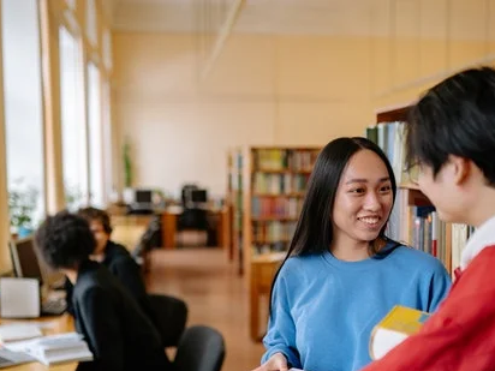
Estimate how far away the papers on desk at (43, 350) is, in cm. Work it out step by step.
Edges: (5, 348), (84, 340)
True size: about 34.3 cm
Apparent size = sqrt((84 - 5)^2 + (348 - 340)^2) = 79 px
Focal length: about 720 px
Distance from the camera = focal length * true size / apparent size = 720 * 34.3 / 79 = 312.6 cm
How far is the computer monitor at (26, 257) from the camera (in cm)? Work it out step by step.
Edges: (29, 236), (40, 283)
True size: about 28.8 cm
Apparent size = sqrt((40 - 29)^2 + (283 - 236)^2) = 48 px
Distance from the camera = focal length * true size / apparent size = 720 * 28.8 / 48 = 432.0 cm
